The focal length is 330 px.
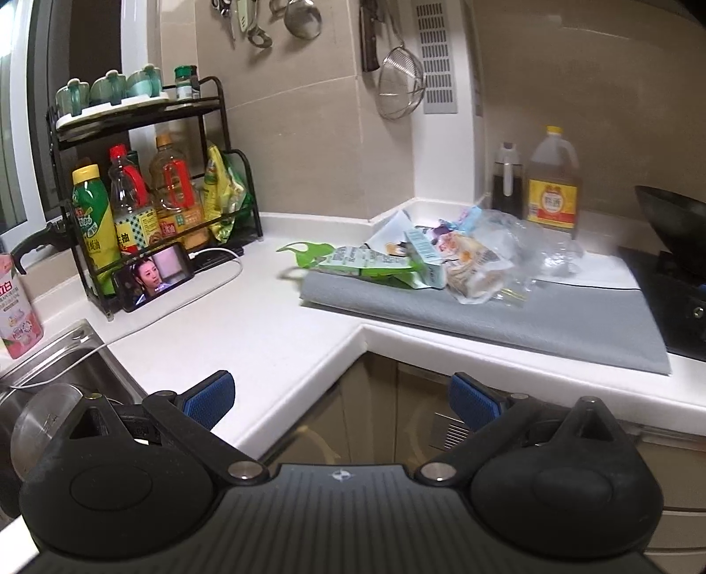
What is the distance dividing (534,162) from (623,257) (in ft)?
0.966

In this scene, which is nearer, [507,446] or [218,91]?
[507,446]

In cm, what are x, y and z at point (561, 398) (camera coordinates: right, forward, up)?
(22.3, 29.3, -10.1)

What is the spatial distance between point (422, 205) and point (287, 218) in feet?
1.050

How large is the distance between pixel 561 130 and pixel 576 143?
0.065 m

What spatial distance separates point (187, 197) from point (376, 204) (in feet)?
1.257

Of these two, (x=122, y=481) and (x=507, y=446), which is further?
(x=507, y=446)

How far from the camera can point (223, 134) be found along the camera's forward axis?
675mm

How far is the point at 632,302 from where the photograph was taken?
36.4 cm

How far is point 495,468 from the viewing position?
59 millimetres

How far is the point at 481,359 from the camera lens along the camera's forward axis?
335 mm

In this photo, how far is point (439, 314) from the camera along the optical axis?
37.8 cm

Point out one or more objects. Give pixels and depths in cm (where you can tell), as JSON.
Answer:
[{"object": "green snack wrapper", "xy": [362, 263], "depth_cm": 44.9}, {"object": "cooking wine jug", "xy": [554, 186], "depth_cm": 60.4}, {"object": "grey mat", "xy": [508, 322], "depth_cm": 34.9}, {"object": "printed pouch", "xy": [475, 274], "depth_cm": 41.2}, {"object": "sink", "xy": [58, 380]}, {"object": "crumpled clear plastic bag", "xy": [525, 239]}]

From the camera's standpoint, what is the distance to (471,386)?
4.72 inches

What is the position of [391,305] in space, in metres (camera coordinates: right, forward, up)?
(0.045, 0.400, -0.001)

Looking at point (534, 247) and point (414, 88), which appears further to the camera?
point (414, 88)

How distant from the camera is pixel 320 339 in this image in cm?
39.1

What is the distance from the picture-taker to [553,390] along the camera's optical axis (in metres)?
0.296
